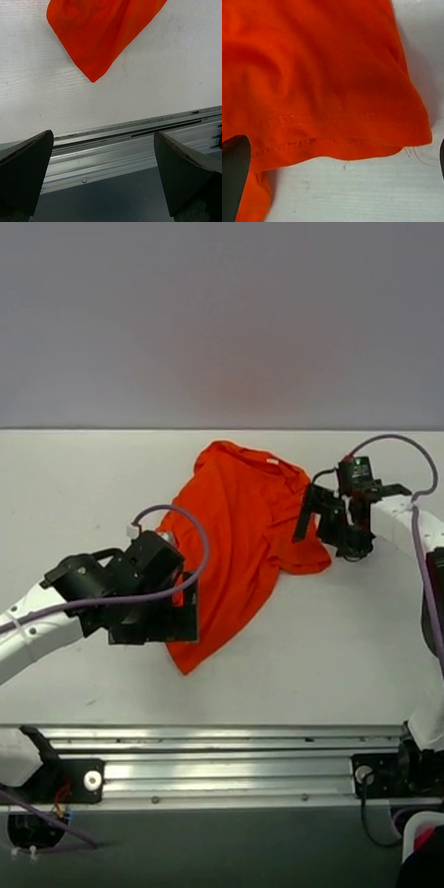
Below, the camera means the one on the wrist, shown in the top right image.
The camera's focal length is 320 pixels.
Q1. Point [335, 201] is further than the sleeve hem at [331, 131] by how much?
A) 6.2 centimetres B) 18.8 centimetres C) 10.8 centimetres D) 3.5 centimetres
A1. D) 3.5 centimetres

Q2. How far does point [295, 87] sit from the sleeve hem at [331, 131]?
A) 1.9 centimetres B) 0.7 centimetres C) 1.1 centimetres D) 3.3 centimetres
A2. D) 3.3 centimetres

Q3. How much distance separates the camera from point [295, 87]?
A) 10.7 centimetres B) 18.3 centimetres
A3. B) 18.3 centimetres

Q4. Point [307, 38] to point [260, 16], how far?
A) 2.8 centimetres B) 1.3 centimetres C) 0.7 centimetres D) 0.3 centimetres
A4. A) 2.8 centimetres

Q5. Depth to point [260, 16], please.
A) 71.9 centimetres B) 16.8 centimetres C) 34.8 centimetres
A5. B) 16.8 centimetres

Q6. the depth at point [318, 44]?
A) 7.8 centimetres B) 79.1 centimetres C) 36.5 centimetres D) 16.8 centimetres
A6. D) 16.8 centimetres

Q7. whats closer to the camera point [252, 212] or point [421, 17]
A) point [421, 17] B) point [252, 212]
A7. A) point [421, 17]

